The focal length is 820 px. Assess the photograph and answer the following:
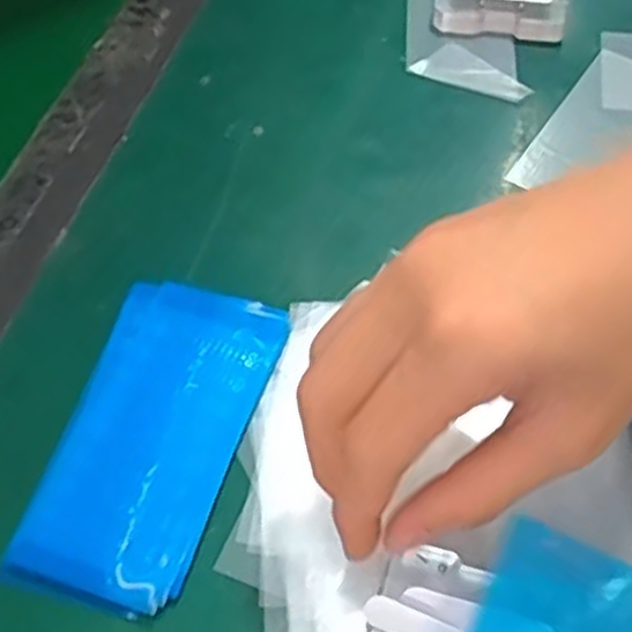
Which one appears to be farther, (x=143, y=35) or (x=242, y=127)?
(x=143, y=35)

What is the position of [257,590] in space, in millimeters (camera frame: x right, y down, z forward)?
(-20, 96, 284)

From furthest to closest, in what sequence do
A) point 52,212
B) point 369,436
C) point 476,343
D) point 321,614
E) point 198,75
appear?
point 198,75
point 52,212
point 321,614
point 369,436
point 476,343

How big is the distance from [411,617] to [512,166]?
211mm

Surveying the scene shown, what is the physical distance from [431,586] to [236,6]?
321 mm

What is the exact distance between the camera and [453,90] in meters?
0.405

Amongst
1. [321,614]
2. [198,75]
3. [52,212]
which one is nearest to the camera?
[321,614]

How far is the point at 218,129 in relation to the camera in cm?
40.0

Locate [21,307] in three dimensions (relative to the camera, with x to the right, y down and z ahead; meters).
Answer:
(-0.123, -0.003, 0.357)

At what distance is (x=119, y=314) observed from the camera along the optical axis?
0.346 meters

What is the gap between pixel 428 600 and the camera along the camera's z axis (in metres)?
0.265

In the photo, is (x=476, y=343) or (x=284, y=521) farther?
(x=284, y=521)

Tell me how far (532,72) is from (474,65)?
0.029 metres

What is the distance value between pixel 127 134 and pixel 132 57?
0.174ft

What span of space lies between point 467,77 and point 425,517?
0.248 metres

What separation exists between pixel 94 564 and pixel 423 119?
0.248 meters

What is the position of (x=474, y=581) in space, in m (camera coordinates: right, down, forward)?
(0.053, 0.089, 0.268)

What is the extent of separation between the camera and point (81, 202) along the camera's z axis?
38.0 centimetres

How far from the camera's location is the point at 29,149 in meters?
0.403

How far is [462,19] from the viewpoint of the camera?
421 mm

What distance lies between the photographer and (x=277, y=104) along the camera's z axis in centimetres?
40.5

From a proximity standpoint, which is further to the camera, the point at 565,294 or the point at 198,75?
the point at 198,75

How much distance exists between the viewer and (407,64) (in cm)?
41.5
